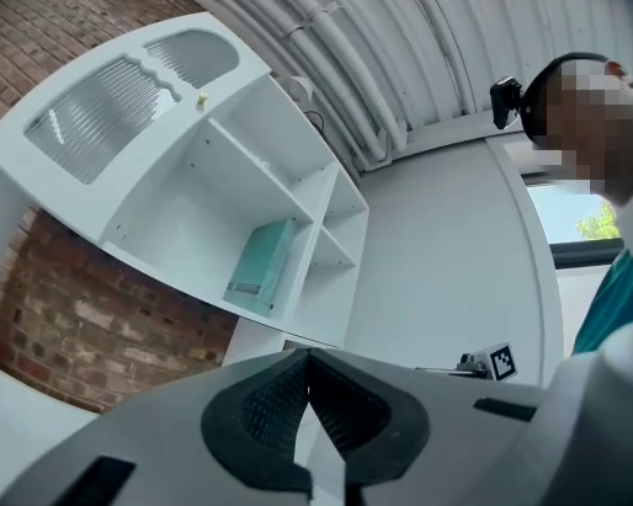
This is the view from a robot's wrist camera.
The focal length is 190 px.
d(the surface at (195, 197), the surface at (190, 179)): 60 millimetres
which nearer the surface at (441, 228) vs the surface at (266, 339): The surface at (266, 339)
the surface at (249, 126) vs the surface at (195, 197) nearer: The surface at (195, 197)
camera depth of the surface at (190, 179): 480 millimetres
depth reading for the surface at (394, 195): 1323 millimetres
spatial distance the surface at (407, 121) to the surface at (266, 339): 1817 millimetres
the surface at (407, 121) observed depth: 1305 millimetres
